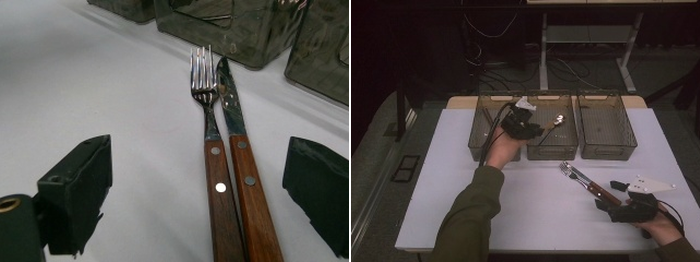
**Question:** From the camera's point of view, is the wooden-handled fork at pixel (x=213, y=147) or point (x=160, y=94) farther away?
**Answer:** That would be point (x=160, y=94).

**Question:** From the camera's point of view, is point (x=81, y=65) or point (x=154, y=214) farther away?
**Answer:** That would be point (x=81, y=65).

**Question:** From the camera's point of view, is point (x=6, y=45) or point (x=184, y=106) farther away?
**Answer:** That would be point (x=6, y=45).

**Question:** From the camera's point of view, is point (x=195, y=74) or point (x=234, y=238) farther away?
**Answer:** That would be point (x=195, y=74).

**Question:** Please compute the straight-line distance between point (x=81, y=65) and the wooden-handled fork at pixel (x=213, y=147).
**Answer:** About 18.4 centimeters apart.

